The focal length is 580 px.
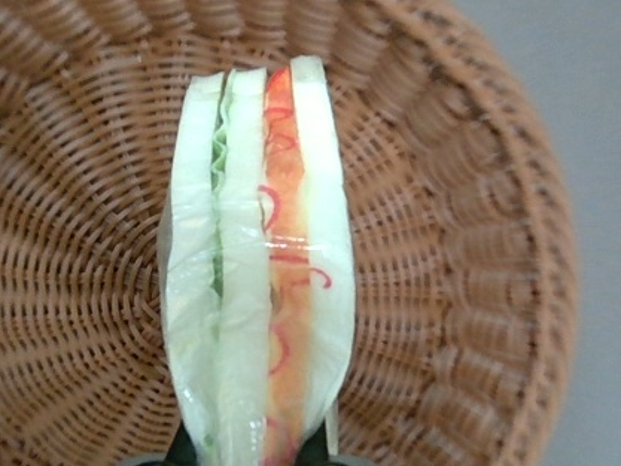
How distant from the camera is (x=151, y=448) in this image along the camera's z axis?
263 mm

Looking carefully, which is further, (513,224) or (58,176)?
(58,176)

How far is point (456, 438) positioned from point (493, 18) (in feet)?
0.604

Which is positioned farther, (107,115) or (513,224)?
(107,115)

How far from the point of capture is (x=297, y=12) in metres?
0.219

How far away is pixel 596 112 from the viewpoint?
26.7 cm

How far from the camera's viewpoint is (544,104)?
266mm

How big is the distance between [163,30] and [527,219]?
160 millimetres

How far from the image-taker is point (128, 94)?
241 mm

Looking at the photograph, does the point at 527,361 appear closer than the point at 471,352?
Yes

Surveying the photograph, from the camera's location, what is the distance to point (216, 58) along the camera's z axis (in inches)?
9.47

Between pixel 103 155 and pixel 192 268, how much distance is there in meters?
0.123

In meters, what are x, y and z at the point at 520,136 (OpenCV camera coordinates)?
(0.075, -0.034, 0.207)

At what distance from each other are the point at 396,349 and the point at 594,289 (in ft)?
0.340

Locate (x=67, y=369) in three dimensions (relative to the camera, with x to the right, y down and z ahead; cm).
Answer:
(-10.9, 6.1, 25.4)

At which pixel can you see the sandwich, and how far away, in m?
[261,285], 0.143 m

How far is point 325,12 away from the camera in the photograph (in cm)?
21.5

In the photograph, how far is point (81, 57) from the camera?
23.5 centimetres
